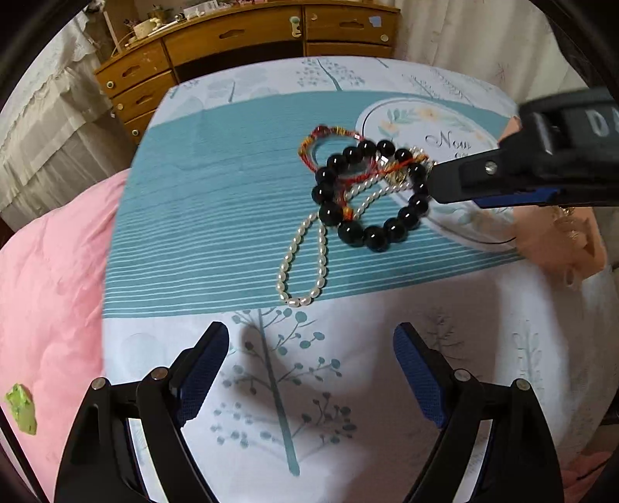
Does the gap between the lens and the tablecloth @ (293, 406) exceed 7cm? Format: JSON
Answer: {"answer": true}
Does the gap between the lens and the point at (285, 303) exceed 30cm? Format: JSON
Answer: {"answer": false}
Does the gap between the lens and the point at (194, 410) exceed 10cm? Format: JSON
Answer: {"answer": false}
Does the gap between the lens and the point at (351, 442) exceed 6.6cm? Format: JSON
Answer: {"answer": true}
Does the gap between the lens and the point at (269, 306) exceed 30cm? Format: JSON
Answer: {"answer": false}
Does the gap between the lens and the point at (281, 375) exceed 20cm? Format: JSON
Answer: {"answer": false}
Quick sanity check: the point at (423, 377) more than 5cm out from the camera? Format: JSON
Answer: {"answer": true}
distance camera the point at (421, 149)
Report lengths in centimetres. Format: JSON
Answer: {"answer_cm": 18.4}
